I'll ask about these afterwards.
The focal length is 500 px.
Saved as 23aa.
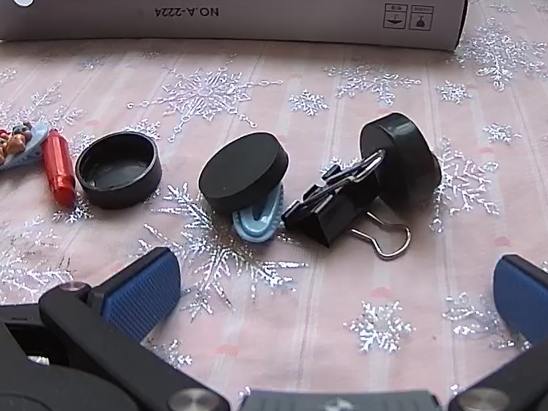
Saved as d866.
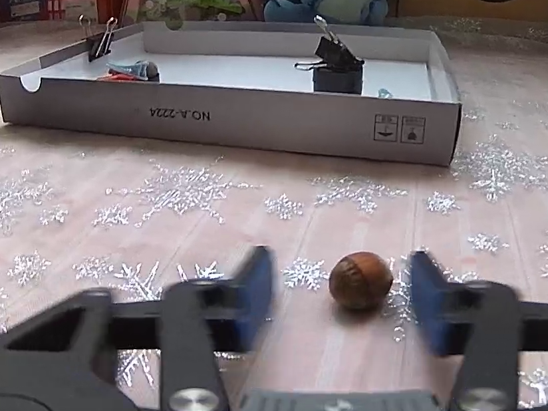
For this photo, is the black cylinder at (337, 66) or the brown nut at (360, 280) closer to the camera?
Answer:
the brown nut
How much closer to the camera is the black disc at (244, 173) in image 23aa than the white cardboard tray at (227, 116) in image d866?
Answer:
3.9in
